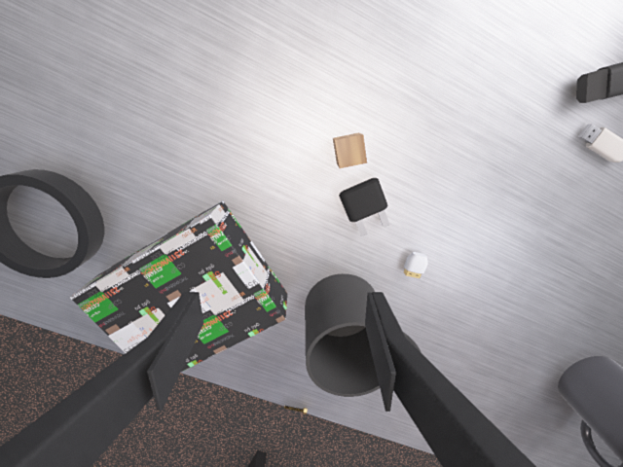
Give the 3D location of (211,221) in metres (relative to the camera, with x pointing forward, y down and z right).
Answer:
(0.250, -0.009, -0.078)

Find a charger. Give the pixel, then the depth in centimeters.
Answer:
[364,202], 28.2 centimeters

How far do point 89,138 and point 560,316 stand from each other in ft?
1.616

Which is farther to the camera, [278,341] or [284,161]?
[278,341]

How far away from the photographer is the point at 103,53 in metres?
0.247

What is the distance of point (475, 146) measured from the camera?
0.280 m

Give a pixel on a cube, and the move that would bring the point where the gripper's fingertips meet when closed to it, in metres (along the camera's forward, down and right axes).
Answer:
(349, 150), offset (0.139, -0.094, 0.041)

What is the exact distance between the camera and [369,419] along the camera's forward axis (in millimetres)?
395

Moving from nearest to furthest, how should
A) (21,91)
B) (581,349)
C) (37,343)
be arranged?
1. (21,91)
2. (581,349)
3. (37,343)

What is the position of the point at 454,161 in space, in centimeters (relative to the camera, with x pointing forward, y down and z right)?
(28.5, -6.3, 12.6)

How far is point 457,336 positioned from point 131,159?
36.9 centimetres

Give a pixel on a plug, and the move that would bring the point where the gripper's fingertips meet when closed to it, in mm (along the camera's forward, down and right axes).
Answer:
[416, 265], offset (189, 3, 110)

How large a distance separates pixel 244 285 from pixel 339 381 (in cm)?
12.0

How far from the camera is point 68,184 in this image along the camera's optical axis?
0.274 m

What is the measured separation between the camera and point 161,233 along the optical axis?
0.301 m

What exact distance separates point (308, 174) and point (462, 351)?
0.868 feet

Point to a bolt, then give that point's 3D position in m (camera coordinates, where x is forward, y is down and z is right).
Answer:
[298, 409], at (0.380, 0.208, -0.016)

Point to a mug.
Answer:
[343,346]

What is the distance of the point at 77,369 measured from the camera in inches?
47.43

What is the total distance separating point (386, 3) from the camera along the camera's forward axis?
0.790ft

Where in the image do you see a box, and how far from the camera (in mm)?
(195, 266), 263 mm

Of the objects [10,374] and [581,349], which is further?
[10,374]

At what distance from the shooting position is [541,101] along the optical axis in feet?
0.881
